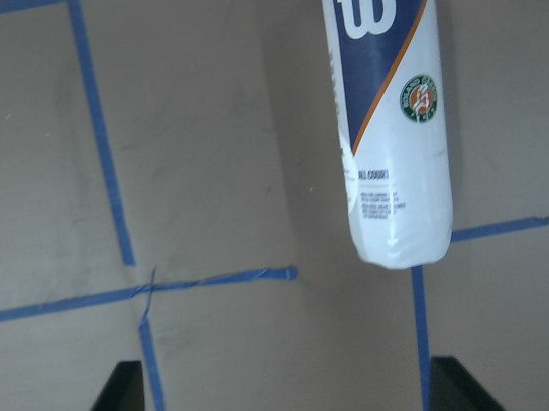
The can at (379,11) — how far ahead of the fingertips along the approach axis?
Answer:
15.5 cm or so.
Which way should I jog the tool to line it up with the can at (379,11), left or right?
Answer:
My answer: right.
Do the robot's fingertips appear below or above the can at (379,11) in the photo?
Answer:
In the photo, the robot's fingertips are below the can at (379,11).
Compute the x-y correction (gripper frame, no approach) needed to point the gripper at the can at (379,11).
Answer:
Move 7.0 cm to the right and 16.2 cm up.
